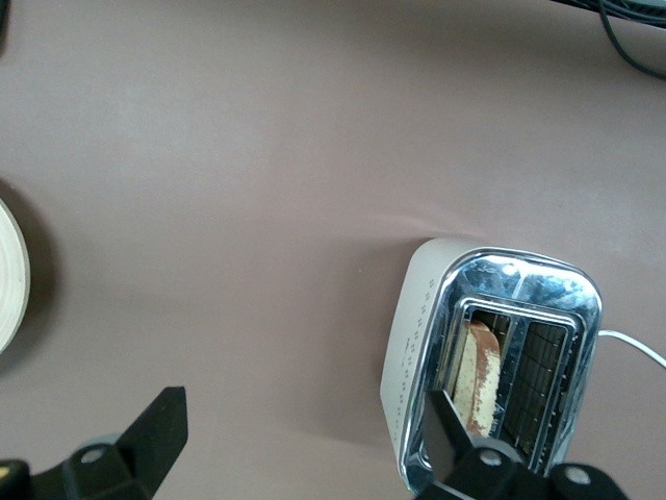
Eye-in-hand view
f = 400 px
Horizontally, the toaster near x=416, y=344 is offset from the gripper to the right.
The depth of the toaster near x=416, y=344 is 38.5 cm.
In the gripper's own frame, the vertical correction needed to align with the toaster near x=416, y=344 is 5.4 cm down.
